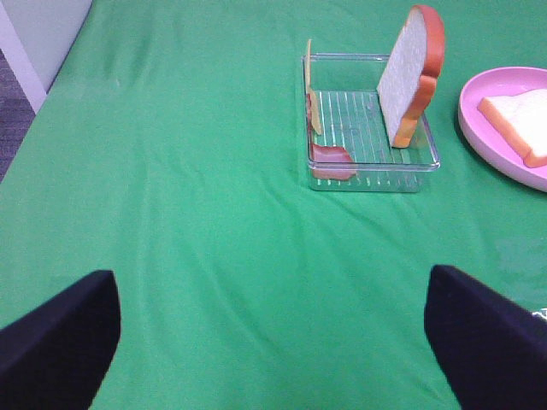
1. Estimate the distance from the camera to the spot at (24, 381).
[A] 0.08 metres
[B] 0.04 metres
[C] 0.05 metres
A
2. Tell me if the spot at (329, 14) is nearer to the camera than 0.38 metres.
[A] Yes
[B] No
B
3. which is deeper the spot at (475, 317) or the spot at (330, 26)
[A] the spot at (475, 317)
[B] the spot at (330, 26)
B
